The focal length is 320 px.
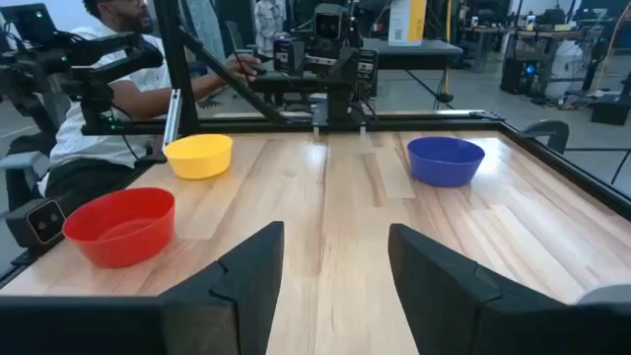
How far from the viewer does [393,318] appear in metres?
0.29

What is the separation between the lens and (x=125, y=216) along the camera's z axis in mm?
431

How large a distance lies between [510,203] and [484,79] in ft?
18.59

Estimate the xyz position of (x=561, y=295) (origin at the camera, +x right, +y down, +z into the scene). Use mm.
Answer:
(239, 111, 305)

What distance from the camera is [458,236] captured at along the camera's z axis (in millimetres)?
392

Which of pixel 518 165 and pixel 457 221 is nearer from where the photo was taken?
pixel 457 221

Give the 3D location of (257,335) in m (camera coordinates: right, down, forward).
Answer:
(-0.013, 0.036, 0.073)

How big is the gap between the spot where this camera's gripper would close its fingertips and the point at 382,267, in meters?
0.26

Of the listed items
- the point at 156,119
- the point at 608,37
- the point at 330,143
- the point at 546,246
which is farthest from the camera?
the point at 608,37

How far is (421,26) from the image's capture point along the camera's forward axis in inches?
41.32

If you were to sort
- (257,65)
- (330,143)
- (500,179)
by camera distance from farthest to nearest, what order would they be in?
(257,65) > (330,143) > (500,179)

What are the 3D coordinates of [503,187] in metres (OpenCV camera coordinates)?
(0.295, 0.013, 0.494)

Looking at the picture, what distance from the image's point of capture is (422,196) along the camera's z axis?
481 mm

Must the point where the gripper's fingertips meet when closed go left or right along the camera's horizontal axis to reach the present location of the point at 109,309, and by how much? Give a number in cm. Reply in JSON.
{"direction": "left", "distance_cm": 3.2}

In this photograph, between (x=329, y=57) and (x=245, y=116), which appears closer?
(x=329, y=57)

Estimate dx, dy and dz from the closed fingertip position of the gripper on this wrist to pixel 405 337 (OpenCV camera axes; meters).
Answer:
(0.068, 0.116, 0.161)

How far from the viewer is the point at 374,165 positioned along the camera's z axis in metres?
0.59

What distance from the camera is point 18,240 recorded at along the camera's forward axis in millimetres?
372

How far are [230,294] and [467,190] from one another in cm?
50.2

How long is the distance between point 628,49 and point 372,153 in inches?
225.01

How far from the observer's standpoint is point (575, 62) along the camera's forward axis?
4166 millimetres

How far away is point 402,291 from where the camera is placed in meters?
0.09

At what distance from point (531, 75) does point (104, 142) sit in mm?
5270

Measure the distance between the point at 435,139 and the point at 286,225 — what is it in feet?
1.06

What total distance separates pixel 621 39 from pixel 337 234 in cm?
592.7

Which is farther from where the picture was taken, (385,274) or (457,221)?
(457,221)

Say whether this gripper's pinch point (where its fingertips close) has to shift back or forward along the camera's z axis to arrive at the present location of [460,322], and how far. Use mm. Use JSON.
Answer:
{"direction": "back", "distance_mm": 44}
